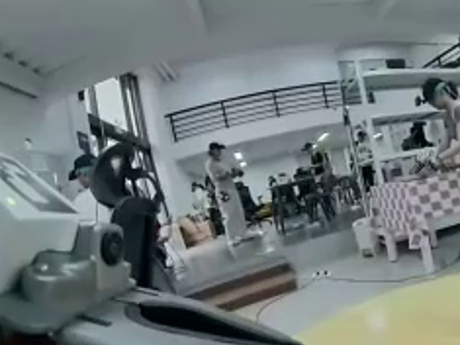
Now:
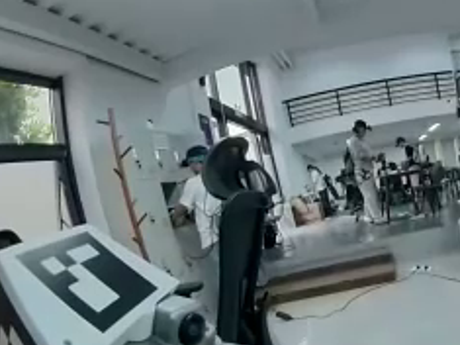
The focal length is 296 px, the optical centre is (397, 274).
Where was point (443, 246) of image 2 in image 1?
[339, 250]
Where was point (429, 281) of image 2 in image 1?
[330, 284]
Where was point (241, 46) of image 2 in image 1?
[125, 56]
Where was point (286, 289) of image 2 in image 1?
hidden
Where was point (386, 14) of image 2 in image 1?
[273, 24]
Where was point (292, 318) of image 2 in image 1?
hidden
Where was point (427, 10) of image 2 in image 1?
[314, 21]
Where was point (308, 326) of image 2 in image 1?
out of view
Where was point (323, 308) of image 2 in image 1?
hidden
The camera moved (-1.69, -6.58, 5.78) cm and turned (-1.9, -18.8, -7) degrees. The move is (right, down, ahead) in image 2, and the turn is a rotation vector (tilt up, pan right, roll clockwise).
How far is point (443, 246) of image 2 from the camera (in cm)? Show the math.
In image 1: (339, 250)
Lens distortion: small
Without the rotation = (339, 250) rotated by (1.9, 18.8, 7) degrees = (441, 239)
Shift in y = 239 − 246 = -7 px, too small to triangulate
Depth by eye ≈ 346.1 cm
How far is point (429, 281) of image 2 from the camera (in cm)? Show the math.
In image 1: (330, 284)
Lens distortion: small
Without the rotation = (330, 284) rotated by (1.9, 18.8, 7) degrees = (428, 272)
Shift in y = 272 − 281 = -9 px, too small to triangulate
Depth by eye ≈ 265.1 cm
